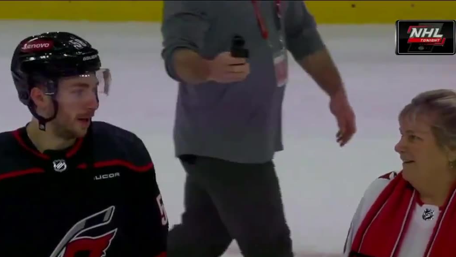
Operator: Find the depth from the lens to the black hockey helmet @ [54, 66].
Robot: ~3.288 m
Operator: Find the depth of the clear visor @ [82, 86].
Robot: ~3.343 m
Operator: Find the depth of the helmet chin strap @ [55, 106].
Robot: ~3.315 m
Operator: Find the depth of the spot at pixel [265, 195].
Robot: ~4.152 m
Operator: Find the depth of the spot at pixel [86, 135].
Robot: ~3.387 m
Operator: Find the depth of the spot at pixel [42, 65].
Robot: ~3.287 m
